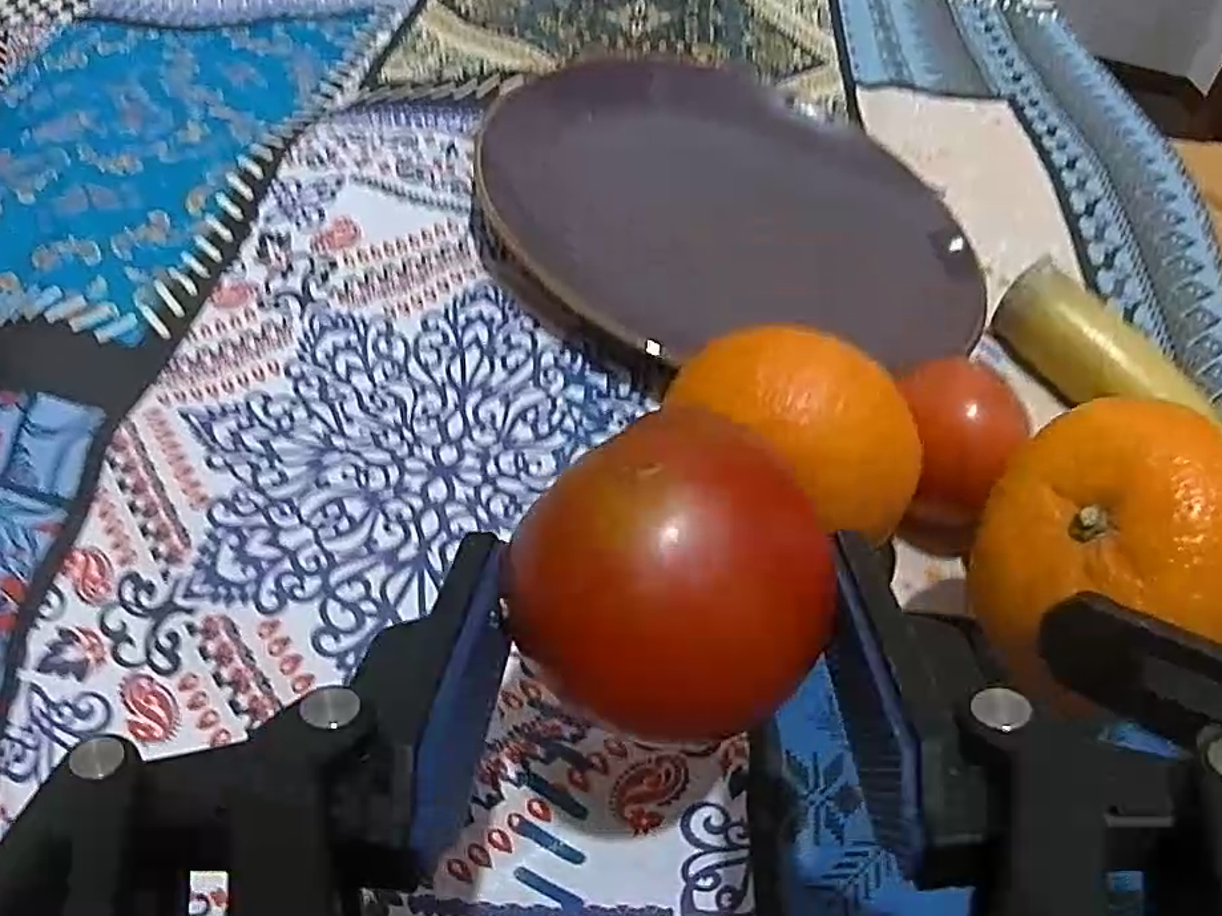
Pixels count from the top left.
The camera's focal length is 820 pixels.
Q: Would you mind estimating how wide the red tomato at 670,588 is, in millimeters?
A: 42 mm.
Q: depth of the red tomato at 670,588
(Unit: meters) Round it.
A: 0.10 m.
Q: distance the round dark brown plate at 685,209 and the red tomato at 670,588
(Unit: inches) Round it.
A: 9 in.
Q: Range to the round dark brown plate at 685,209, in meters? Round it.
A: 0.30 m.
